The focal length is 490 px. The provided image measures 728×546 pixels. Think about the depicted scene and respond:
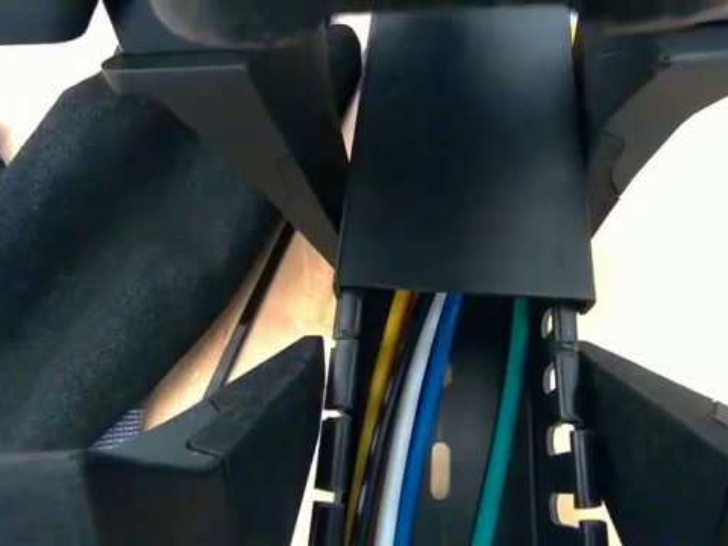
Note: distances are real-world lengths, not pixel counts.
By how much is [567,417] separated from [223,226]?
104 millimetres

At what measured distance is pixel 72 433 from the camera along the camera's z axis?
12.3 centimetres

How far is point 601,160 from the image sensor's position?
100 millimetres

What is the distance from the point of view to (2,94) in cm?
18.7

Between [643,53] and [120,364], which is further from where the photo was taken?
[120,364]

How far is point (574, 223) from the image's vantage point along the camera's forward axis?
94 millimetres

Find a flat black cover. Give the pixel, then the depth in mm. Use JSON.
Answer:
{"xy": [466, 167], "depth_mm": 101}

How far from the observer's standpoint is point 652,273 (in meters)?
0.14

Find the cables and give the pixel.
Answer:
(426, 396)

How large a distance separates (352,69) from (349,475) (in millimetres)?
138

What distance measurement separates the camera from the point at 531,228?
3.72 inches

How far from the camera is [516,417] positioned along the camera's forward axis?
0.11m

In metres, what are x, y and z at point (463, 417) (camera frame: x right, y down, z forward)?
(0.025, 0.036, 0.122)

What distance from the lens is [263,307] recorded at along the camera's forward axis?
146 millimetres

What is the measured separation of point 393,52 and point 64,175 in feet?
0.32

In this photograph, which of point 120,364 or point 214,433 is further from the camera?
point 120,364

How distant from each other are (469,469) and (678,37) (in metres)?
0.10

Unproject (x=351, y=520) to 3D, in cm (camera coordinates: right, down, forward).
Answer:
(-0.2, 4.9, 9.6)

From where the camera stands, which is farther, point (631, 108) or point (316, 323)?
point (316, 323)
